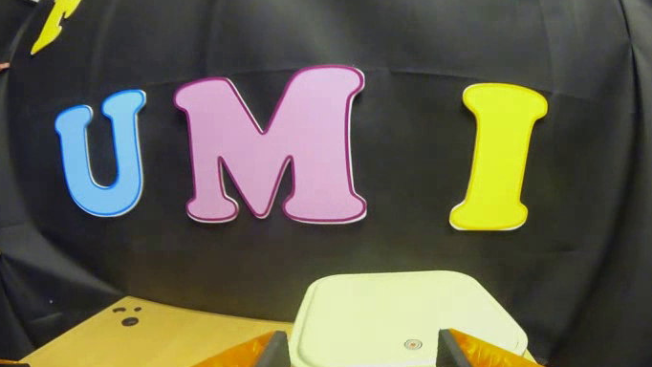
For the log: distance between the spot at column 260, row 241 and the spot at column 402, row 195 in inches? 11.4 inches
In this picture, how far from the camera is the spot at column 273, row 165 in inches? 20.9 inches
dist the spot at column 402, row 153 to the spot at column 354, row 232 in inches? 7.3 inches
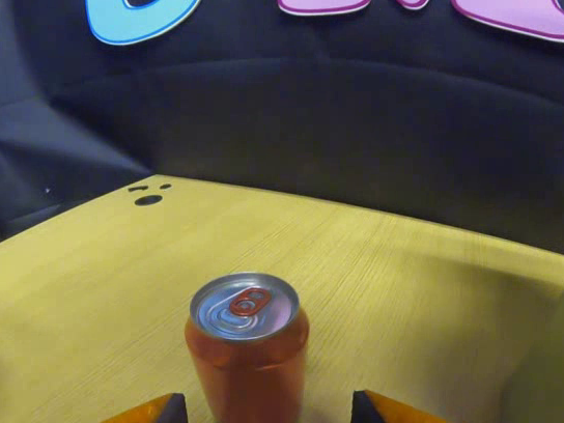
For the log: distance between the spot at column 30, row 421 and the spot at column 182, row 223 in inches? 15.4 inches
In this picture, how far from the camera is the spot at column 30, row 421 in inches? 5.8 inches
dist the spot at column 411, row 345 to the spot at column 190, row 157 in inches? 22.3 inches
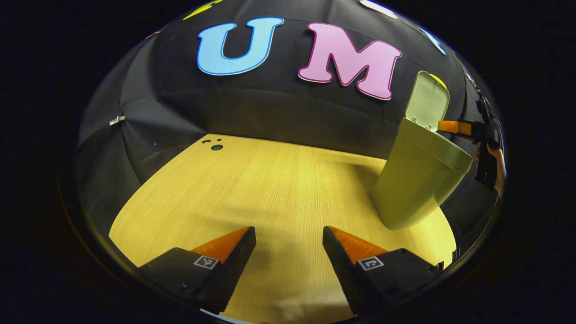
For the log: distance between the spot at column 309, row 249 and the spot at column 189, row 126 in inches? 29.6 inches
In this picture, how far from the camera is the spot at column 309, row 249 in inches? 9.6 inches
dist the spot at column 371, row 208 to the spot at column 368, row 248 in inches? 13.1 inches
